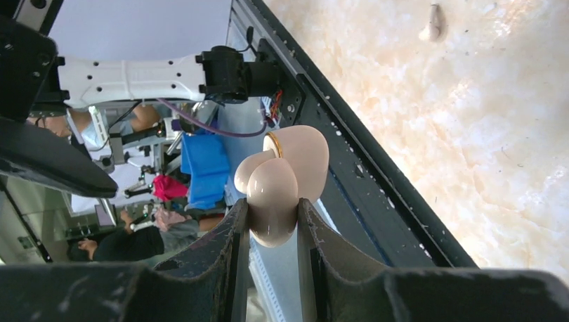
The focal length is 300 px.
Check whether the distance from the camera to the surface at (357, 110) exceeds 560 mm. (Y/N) N
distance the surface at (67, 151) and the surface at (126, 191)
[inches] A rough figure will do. 125 in
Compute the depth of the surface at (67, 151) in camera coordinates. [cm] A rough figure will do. 11 cm
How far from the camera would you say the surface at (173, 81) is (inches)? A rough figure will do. 18 in
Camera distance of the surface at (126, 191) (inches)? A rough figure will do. 114 in
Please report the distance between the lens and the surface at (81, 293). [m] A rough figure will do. 0.03 m
